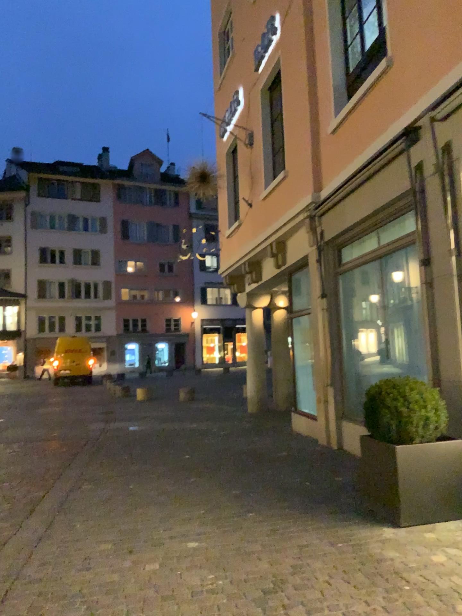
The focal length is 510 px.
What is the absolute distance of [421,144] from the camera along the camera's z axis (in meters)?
4.56

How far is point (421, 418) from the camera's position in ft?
12.9

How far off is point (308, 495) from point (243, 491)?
0.65 m

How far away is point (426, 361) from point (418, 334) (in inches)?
10.0

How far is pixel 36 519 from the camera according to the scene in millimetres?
4348

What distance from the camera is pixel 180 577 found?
121 inches

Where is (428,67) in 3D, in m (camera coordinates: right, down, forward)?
(1.72, -2.02, 4.44)

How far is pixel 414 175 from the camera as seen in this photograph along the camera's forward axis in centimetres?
469

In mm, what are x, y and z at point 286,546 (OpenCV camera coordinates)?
(381, 1654, 3467)

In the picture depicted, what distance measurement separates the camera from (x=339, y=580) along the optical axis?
292 centimetres

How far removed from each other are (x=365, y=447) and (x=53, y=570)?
8.15ft

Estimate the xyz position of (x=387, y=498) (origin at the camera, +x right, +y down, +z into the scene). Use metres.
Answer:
(1.19, 1.49, 3.88)

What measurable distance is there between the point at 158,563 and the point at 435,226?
3.49m

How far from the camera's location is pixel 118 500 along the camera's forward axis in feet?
15.8

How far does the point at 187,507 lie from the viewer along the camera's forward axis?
14.7ft

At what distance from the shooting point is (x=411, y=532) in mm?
3580
